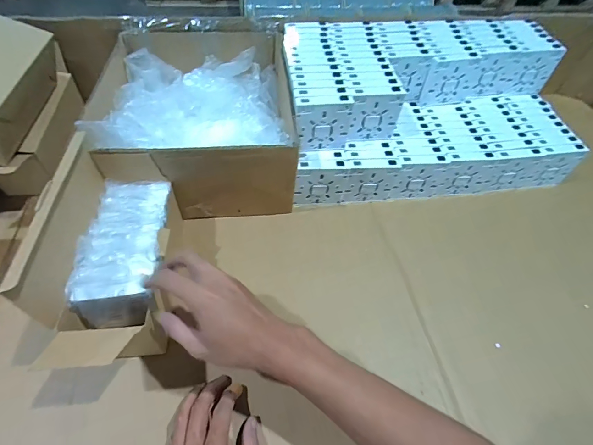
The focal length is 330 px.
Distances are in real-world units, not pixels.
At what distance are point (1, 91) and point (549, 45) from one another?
0.886 metres

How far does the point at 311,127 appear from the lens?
0.518 meters

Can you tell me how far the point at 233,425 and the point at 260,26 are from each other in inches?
25.84

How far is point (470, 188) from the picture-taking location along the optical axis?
2.057ft

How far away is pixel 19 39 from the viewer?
472 millimetres

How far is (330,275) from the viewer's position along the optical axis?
0.499m

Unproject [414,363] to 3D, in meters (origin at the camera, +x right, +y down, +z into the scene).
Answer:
(0.154, 0.185, 0.443)

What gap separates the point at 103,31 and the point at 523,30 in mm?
801

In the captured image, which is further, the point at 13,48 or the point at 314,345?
the point at 13,48

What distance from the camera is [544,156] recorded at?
59.3 cm

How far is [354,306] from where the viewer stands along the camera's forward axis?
47.7cm

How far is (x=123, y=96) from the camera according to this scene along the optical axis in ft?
1.807

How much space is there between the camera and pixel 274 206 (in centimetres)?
56.5

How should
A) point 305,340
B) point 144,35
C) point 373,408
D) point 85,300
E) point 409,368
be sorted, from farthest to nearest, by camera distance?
point 144,35
point 409,368
point 85,300
point 305,340
point 373,408

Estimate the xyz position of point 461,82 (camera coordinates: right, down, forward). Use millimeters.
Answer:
(304, -260, 631)

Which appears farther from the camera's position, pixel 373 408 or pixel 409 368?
pixel 409 368

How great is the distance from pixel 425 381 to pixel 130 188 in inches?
18.57

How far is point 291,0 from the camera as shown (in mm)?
2257

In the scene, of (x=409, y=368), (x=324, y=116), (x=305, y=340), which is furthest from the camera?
(x=324, y=116)

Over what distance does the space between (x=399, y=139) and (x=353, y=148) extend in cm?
9.2

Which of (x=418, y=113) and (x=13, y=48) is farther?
(x=418, y=113)

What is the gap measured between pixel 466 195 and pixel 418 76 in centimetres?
23.4

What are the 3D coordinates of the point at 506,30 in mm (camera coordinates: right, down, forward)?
(404, -371, 661)
